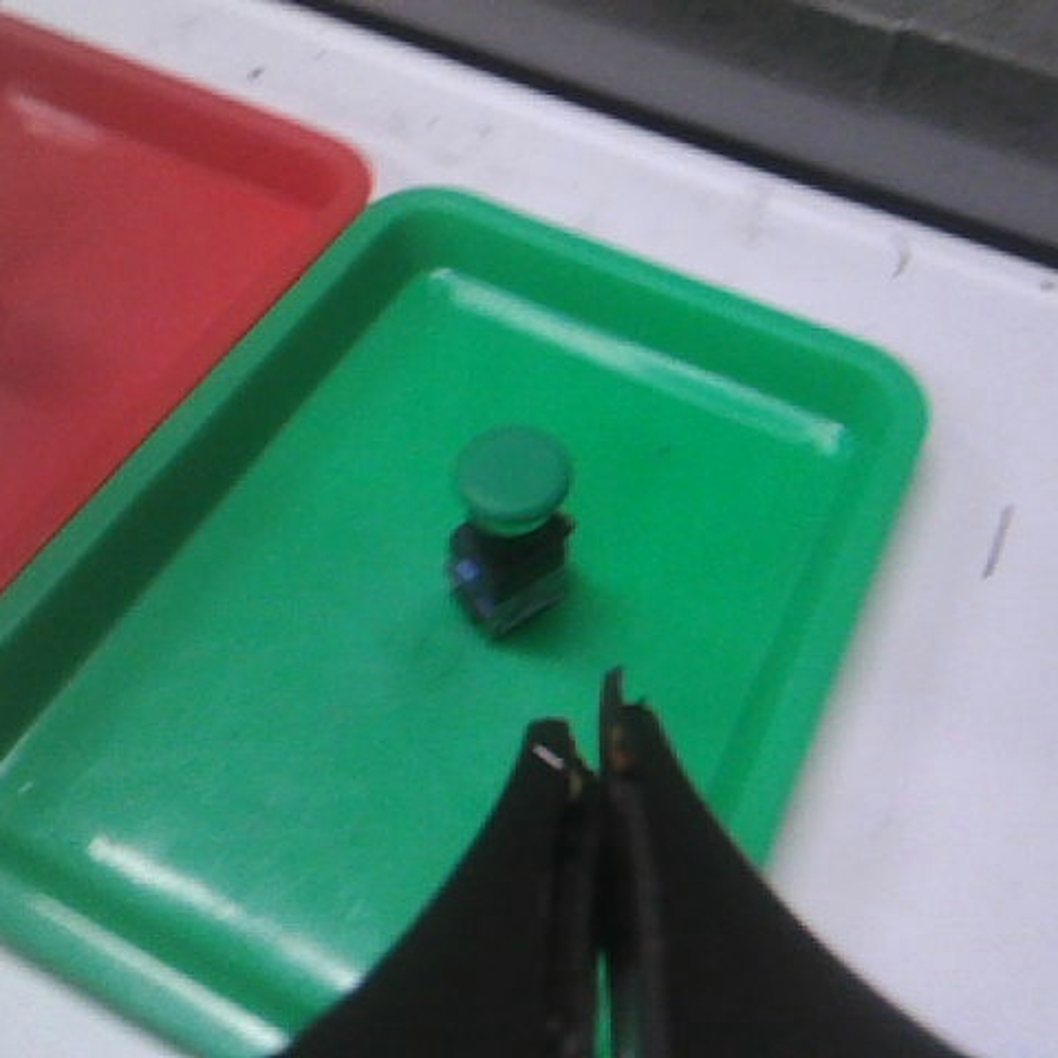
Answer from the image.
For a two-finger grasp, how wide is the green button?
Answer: Around 35 millimetres
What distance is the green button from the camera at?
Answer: Around 342 millimetres
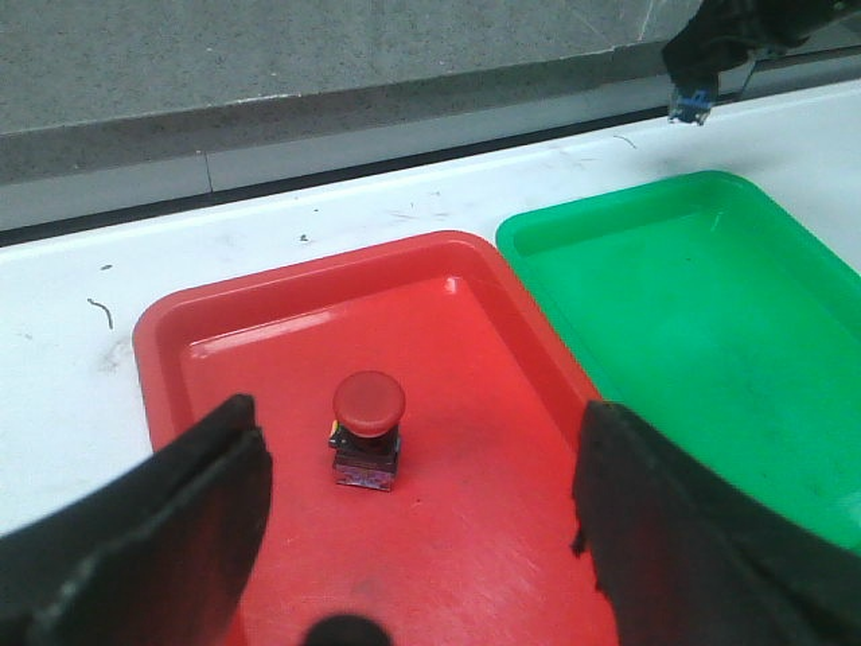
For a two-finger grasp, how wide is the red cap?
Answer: Around 38 millimetres
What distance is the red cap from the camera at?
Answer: Around 346 millimetres
